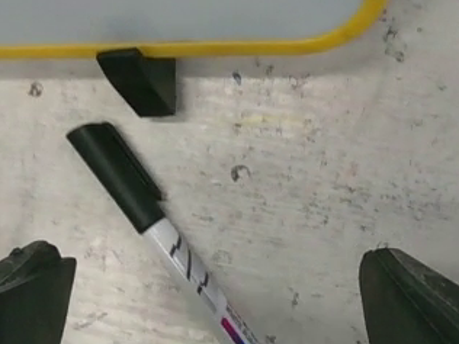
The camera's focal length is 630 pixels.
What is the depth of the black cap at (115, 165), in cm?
20.6
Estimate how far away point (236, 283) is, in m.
0.208
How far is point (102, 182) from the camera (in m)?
0.210
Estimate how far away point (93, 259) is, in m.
0.217
